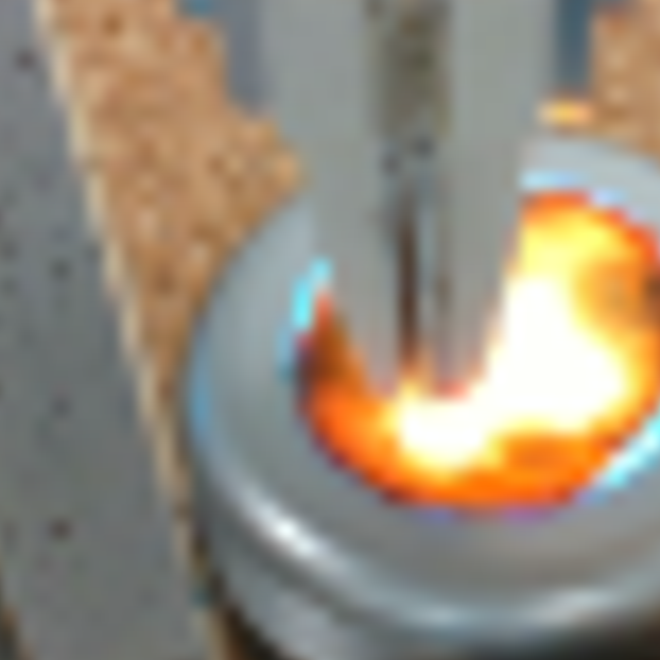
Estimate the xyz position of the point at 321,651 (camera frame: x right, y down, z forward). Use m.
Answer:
(-0.001, 0.032, 0.184)

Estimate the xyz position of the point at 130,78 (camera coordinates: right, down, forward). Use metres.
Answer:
(-0.029, -0.037, 0.271)

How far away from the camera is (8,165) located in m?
1.11

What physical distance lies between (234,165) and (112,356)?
0.99 m

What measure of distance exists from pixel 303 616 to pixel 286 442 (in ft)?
0.06

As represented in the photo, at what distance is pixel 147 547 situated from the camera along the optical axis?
1.39 meters

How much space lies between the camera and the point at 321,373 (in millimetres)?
184

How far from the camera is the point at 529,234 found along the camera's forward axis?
191 millimetres

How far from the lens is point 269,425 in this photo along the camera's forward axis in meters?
0.18

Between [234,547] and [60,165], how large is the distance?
37.49 inches

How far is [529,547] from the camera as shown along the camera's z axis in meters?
0.17

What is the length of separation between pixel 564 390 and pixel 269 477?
3.0 cm

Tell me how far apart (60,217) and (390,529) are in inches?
39.05

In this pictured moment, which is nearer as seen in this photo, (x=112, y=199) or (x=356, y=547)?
(x=356, y=547)

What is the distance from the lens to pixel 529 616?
6.79 inches

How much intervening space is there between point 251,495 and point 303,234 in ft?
0.11

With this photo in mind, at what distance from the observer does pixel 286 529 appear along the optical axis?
17.9 cm

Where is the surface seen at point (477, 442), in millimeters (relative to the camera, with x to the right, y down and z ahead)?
(14, 11, 178)

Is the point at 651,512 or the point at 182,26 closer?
the point at 651,512

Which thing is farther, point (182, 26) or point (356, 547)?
point (182, 26)

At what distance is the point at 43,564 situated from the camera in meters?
1.36

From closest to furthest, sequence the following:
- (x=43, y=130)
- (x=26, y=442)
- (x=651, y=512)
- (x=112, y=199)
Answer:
(x=651, y=512)
(x=112, y=199)
(x=43, y=130)
(x=26, y=442)

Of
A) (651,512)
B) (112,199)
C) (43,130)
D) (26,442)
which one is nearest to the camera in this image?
(651,512)
